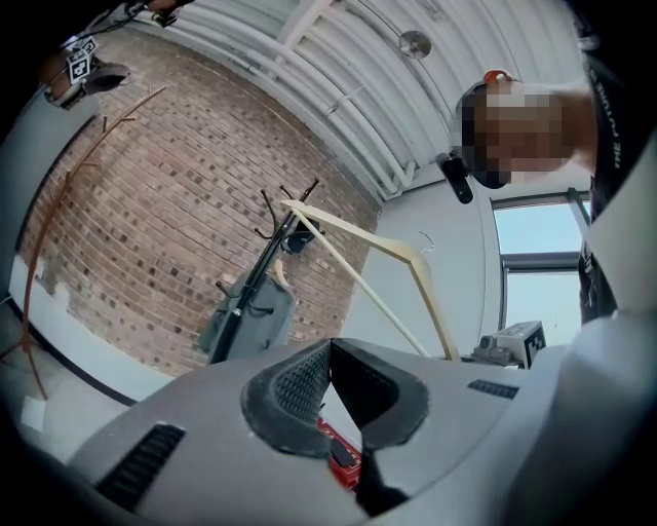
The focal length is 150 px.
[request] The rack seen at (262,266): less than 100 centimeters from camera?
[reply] yep
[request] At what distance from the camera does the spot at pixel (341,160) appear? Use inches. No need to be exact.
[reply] Roughly 56 inches.
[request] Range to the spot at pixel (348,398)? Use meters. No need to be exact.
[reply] Roughly 0.08 meters from the viewpoint.
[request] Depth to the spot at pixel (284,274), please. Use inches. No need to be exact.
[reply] 42 inches or so.
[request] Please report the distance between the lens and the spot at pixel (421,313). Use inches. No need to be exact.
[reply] It's roughly 40 inches from the lens.
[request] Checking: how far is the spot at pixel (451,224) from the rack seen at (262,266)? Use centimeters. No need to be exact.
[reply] I get 154 centimeters.
